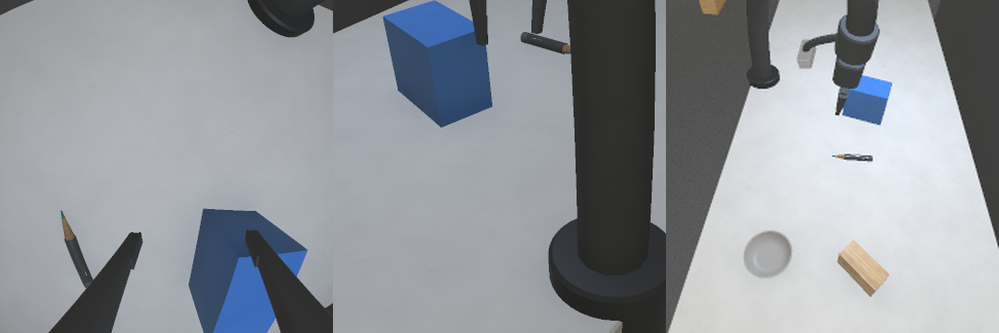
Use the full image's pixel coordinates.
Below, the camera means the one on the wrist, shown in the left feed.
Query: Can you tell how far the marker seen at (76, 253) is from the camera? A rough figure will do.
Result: 183 millimeters
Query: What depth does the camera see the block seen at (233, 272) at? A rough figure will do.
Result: 115 millimeters
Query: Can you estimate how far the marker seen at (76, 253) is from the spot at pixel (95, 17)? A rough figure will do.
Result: 236 millimeters
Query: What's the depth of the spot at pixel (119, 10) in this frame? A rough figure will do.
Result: 159 millimeters
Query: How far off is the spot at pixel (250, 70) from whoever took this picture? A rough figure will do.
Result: 180 millimeters
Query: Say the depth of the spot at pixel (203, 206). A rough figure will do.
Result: 199 millimeters
